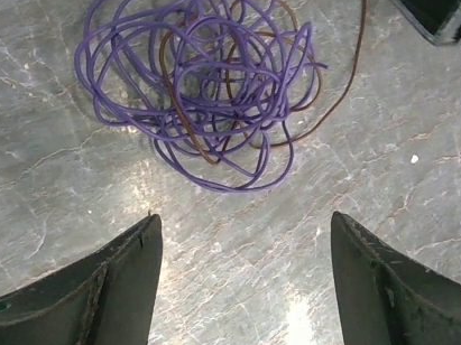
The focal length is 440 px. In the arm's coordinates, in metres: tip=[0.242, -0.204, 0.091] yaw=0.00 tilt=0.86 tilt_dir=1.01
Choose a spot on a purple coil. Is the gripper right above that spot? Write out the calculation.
Purple coil: pixel (208, 73)
Going straight down, the gripper lands at: (157, 186)
Offset right in the picture ≈ 0.028 m
Offset up in the picture ≈ 0.055 m
Picture right, in the arm's axes = (cos(yaw), sin(yaw)) = (cos(0.00), sin(0.00)) = (1.000, 0.000)
Picture up, in the arm's axes = (-sin(yaw), cos(yaw)) = (0.000, 1.000)
Move = offset right · picture right + offset up · picture up = 0.028 · (1.000, 0.000) + 0.055 · (0.000, 1.000) = (0.028, 0.055) m
Target = tip + move = (0.242, -0.204) + (0.028, 0.055) = (0.270, -0.149) m
Length of the move = √(0.028² + 0.055²) = 0.062 m
Lined up (within 0.02 m)? 0.062 ≥ 0.02, so no
